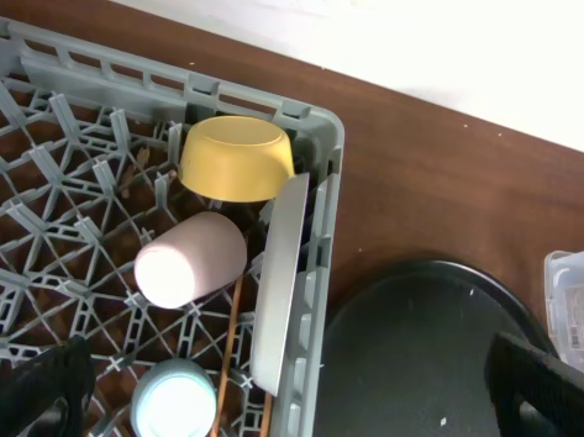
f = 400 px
[request] Would a gripper nudging the pink cup straight to the image's vertical midline push it right or left?
[reply] Right.
[request] If I add a logo on one half, which half makes it overlap the pink cup, right or left?
[reply] Left.
